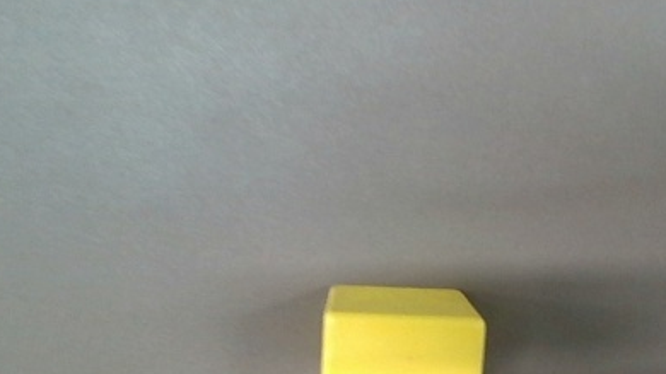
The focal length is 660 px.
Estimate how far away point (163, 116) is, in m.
0.235
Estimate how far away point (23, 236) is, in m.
0.237
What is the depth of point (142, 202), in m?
0.239
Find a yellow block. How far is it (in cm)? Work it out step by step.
Location: (397, 340)
Endpoints: (323, 339), (483, 352)
Size in the image = sqrt((483 - 323)^2 + (352 - 339)^2) = 161 px
True size: about 4.7 cm
Distance from the camera = focal length * true size / size in the image = 660 * 4.7 / 161 = 19.3 cm
